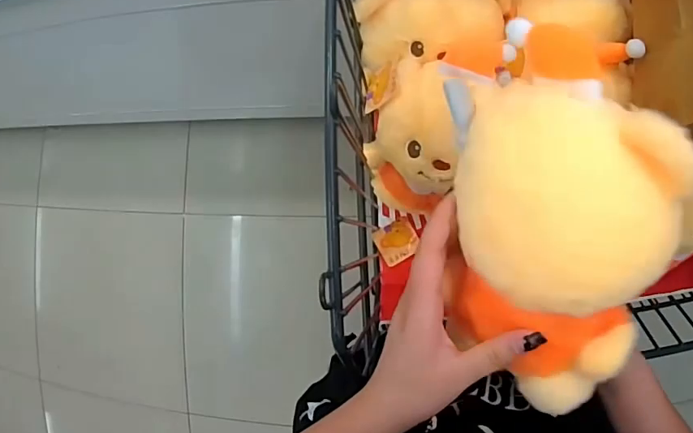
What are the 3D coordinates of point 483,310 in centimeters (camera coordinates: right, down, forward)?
(7.9, 5.7, 28.5)

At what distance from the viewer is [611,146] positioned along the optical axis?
20.4cm

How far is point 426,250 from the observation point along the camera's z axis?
29.4 cm

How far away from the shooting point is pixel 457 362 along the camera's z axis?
265 mm

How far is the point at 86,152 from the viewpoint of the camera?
149.1 cm

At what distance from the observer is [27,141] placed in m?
1.56

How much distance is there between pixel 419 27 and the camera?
43.6 cm

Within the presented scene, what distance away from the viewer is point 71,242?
1483 mm

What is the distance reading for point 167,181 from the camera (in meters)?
1.45

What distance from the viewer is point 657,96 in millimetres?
339
